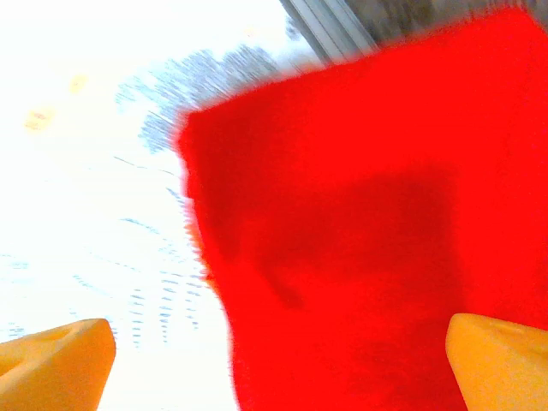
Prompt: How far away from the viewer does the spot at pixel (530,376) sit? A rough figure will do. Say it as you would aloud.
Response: seven centimetres

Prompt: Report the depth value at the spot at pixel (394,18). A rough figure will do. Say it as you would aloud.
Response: twenty-four centimetres

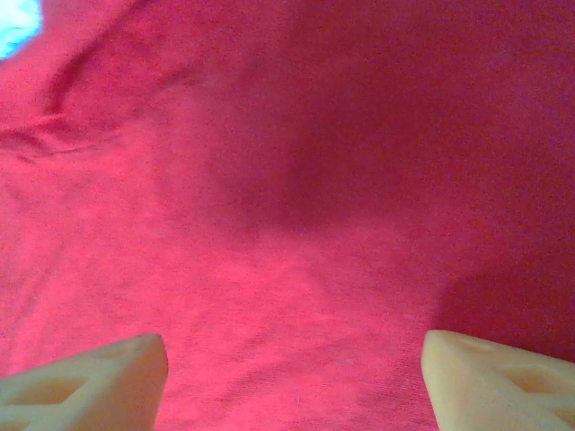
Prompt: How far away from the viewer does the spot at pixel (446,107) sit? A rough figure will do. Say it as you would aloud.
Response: ten centimetres

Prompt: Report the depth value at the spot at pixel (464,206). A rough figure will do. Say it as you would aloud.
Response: ten centimetres

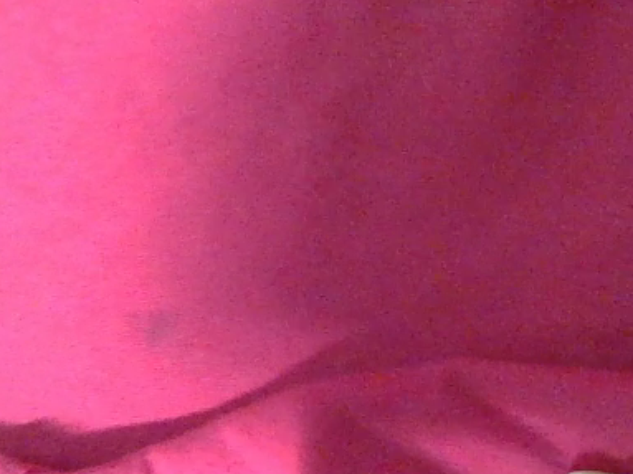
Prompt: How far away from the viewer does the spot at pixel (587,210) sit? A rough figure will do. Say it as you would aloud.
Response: nine centimetres

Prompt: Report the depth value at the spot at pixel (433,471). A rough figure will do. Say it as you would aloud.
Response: nine centimetres

